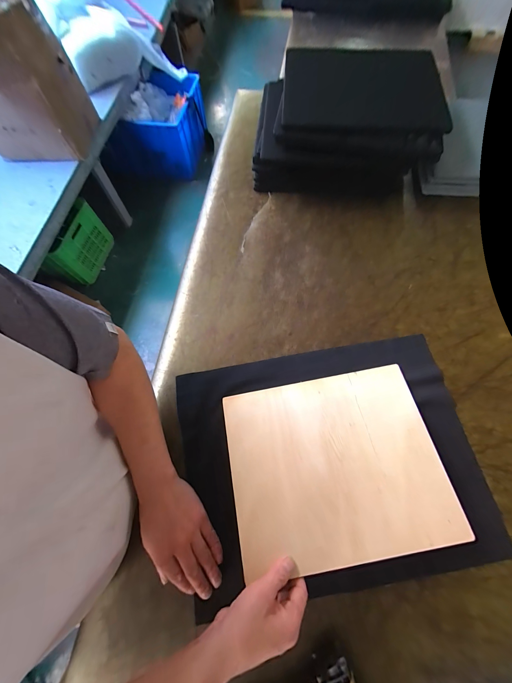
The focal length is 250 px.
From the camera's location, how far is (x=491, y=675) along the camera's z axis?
32.4cm

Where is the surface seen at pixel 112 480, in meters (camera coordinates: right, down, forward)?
(-0.189, 0.182, 0.333)

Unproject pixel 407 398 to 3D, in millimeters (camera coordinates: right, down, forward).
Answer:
(256, 96, 428)

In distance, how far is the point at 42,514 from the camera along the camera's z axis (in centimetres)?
22.2

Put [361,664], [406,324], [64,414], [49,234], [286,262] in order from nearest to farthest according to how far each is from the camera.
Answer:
1. [64,414]
2. [361,664]
3. [406,324]
4. [286,262]
5. [49,234]

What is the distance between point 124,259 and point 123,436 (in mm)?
1730

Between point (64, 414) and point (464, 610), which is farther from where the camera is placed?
point (464, 610)

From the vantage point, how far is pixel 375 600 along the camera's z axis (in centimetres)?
35.6

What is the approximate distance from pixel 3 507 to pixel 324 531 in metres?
0.364

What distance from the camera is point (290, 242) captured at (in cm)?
57.7

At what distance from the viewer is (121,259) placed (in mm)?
1760

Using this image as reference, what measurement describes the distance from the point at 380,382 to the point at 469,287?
0.921 feet

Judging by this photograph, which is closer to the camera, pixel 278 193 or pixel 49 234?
pixel 278 193

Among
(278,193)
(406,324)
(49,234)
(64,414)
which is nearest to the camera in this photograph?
(64,414)

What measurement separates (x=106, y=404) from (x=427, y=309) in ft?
1.924

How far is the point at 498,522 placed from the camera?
0.377 metres

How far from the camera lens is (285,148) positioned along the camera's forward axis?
0.517m

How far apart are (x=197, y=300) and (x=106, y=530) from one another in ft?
1.281

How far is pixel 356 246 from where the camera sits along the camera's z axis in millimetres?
561

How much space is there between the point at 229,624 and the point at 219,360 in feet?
1.135

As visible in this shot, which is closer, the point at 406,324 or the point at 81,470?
the point at 81,470

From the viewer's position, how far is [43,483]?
0.225m

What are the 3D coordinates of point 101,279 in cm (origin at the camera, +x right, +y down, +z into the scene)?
(-101.9, -41.1, 166.6)
